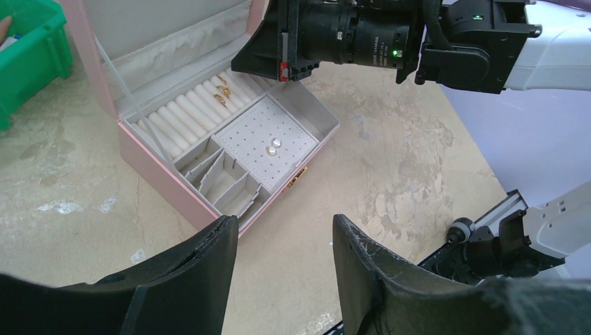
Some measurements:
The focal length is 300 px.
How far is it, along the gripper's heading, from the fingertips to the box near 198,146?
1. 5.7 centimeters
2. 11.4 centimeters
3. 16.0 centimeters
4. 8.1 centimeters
3.

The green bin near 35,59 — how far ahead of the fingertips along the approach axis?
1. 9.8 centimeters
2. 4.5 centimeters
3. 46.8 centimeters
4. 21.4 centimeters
4.

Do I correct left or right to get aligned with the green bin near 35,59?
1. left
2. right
1.

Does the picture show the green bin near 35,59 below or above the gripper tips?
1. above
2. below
1.

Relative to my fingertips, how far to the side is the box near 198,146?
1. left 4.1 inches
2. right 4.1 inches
1.

